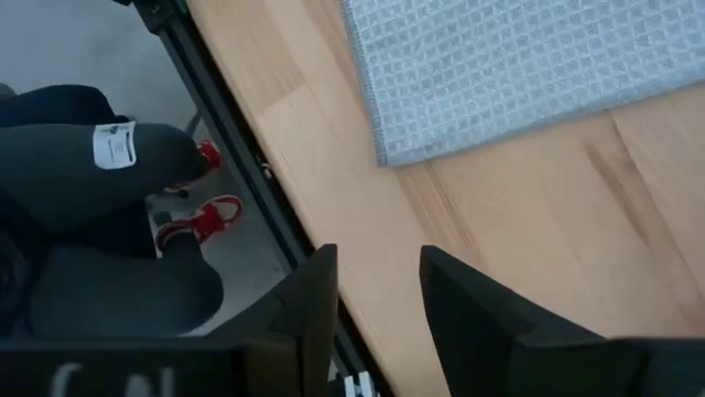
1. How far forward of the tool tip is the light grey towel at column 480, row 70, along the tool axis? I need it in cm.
11.6 centimeters
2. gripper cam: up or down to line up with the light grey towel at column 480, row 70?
up
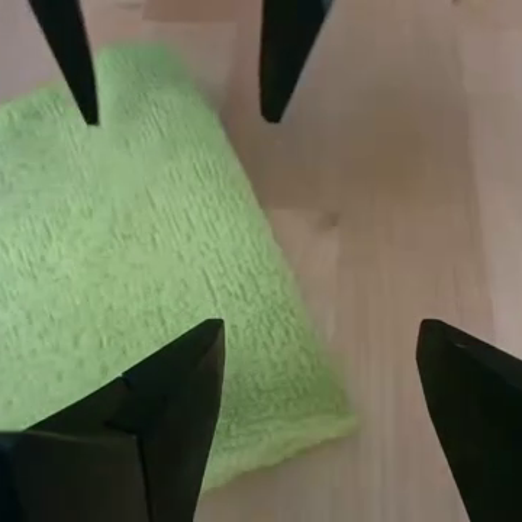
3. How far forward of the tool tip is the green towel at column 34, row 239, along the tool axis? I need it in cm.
5.5 centimeters
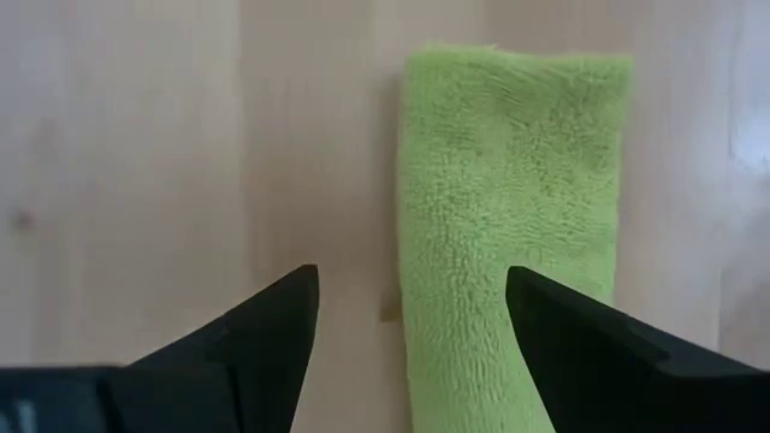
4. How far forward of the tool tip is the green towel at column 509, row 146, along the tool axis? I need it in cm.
5.5 centimeters
